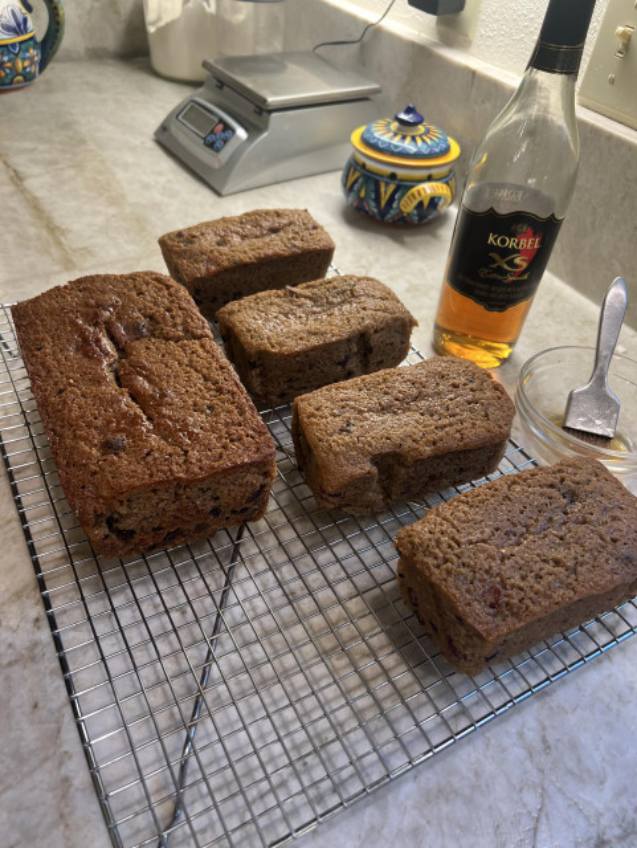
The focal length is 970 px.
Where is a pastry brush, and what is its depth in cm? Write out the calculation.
Pixel: (597, 392)
Edge pixels: (587, 439), (620, 277)
Size in the image = sqrt((620 - 587)^2 + (439 - 277)^2) = 165 px
Physical size: about 11.6 cm
Depth = focal length * physical size / size in the image = 970 * 11.6 / 165 = 68.2 cm
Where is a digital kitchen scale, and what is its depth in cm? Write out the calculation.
Pixel: (269, 119)
Edge pixels: (158, 141), (378, 90)
Size in the image = sqrt((378 - 158)^2 + (141 - 90)^2) = 226 px
Physical size: about 21.5 cm
Depth = focal length * physical size / size in the image = 970 * 21.5 / 226 = 92.3 cm
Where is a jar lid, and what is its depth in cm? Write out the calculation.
Pixel: (405, 141)
Edge pixels: (352, 134), (458, 147)
Size in the image = sqrt((458 - 352)^2 + (147 - 134)^2) = 107 px
Physical size: about 9.2 cm
Depth = focal length * physical size / size in the image = 970 * 9.2 / 107 = 83.4 cm
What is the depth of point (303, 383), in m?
0.679
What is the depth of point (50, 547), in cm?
58.7
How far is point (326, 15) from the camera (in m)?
1.034
